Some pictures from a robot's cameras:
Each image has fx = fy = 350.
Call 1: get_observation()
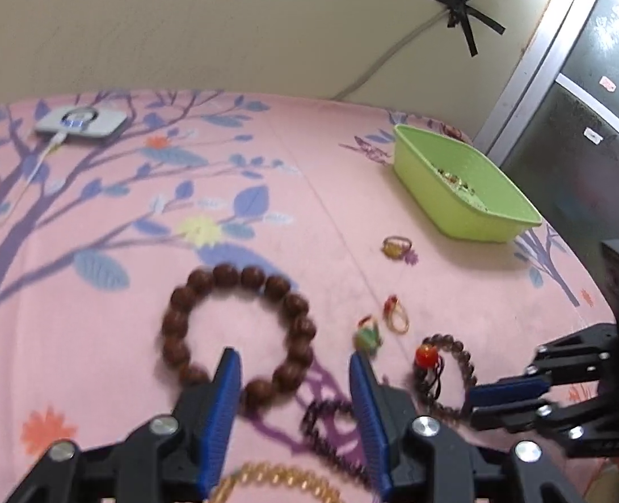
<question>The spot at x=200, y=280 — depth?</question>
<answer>19.8 centimetres</answer>
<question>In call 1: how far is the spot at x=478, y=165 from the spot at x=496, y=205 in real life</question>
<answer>7.0 centimetres</answer>
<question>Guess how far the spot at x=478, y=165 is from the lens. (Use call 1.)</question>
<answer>45.4 centimetres</answer>
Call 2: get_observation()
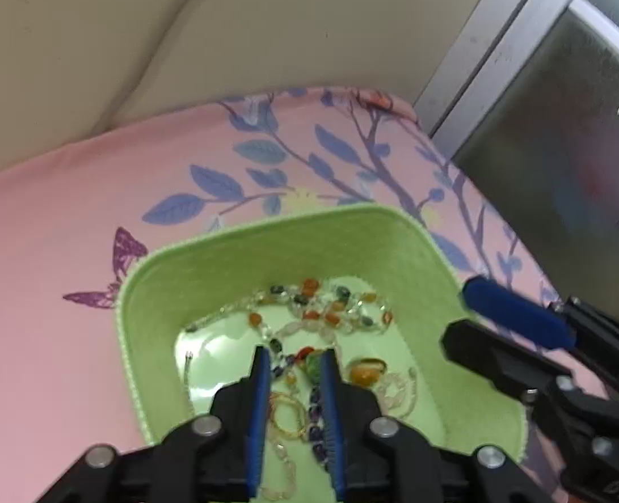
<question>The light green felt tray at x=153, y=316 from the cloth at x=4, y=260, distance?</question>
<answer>12.8 centimetres</answer>
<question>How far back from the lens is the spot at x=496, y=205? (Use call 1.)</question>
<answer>42.3 centimetres</answer>
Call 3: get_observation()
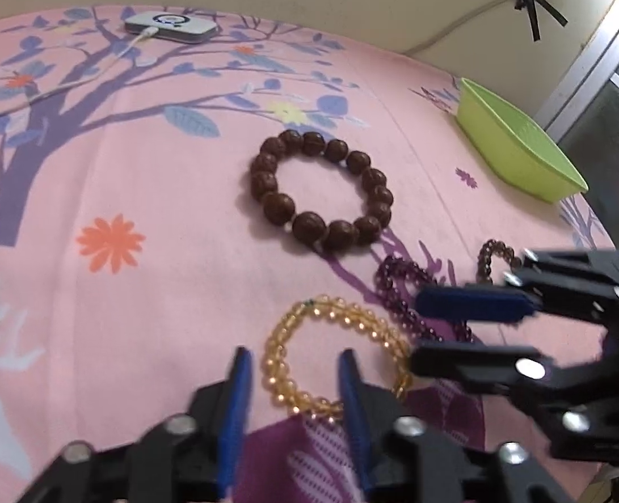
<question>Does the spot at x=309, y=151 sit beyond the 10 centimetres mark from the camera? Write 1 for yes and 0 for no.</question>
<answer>1</answer>
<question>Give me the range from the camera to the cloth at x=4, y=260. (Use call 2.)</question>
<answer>16.2 centimetres</answer>
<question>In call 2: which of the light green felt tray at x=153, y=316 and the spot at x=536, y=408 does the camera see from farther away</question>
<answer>The light green felt tray at x=153, y=316</answer>
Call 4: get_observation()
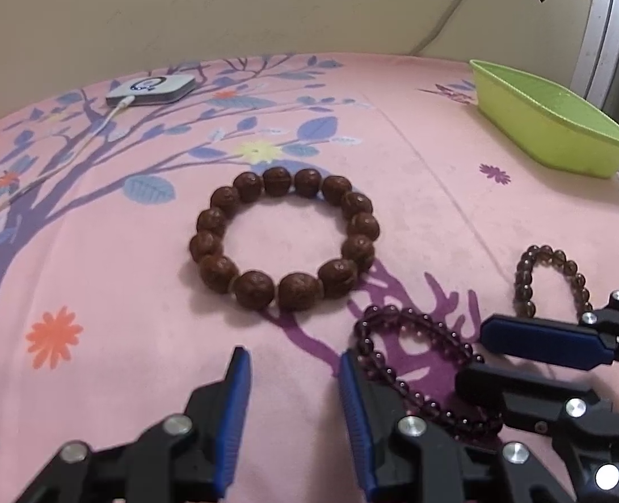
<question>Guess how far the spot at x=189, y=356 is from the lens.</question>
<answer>12.4 centimetres</answer>
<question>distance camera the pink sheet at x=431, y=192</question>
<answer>20.7 centimetres</answer>
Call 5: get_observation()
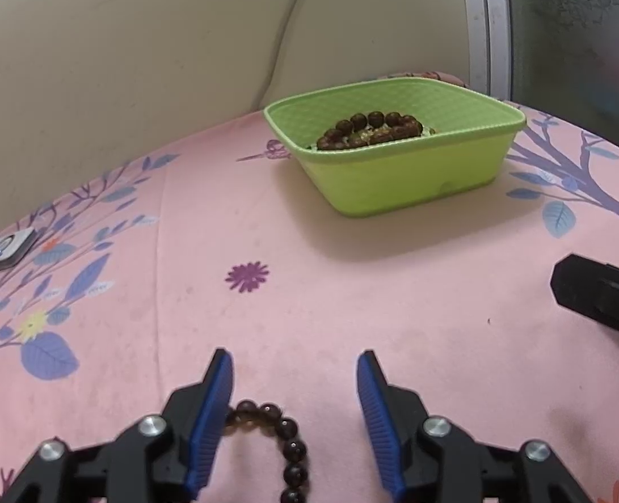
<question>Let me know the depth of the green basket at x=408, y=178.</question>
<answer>20.2 centimetres</answer>
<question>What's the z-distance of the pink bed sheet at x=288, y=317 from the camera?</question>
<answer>16.8 centimetres</answer>
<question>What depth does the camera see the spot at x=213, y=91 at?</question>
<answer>41.0 centimetres</answer>
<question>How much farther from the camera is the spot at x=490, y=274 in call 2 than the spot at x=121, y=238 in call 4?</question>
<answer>11.3 centimetres</answer>
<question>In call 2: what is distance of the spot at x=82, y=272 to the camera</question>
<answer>17.8 centimetres</answer>
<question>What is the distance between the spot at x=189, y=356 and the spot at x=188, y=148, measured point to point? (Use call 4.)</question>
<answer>16.5 centimetres</answer>
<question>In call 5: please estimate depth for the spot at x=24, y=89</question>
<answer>28.9 centimetres</answer>
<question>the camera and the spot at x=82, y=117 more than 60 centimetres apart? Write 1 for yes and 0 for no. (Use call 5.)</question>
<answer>0</answer>
